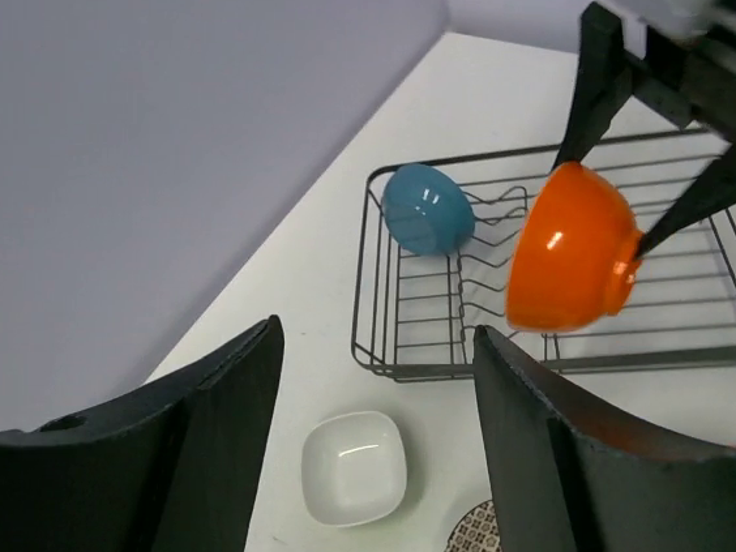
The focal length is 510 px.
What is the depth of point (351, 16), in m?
0.73
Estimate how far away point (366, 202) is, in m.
0.64
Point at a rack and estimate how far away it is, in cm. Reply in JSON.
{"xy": [722, 295], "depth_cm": 54.2}
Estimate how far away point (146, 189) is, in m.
0.56
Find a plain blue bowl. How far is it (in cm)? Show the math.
Position in the image: (429, 217)
Opposite edges: (392, 178), (459, 246)
Apparent size = √((459 - 392)² + (246 - 178)²) = 95 px
Physical size ≈ 10.4 cm
Depth = focal length × physical size / apparent size = 510 × 10.4 / 95 = 55.8 cm
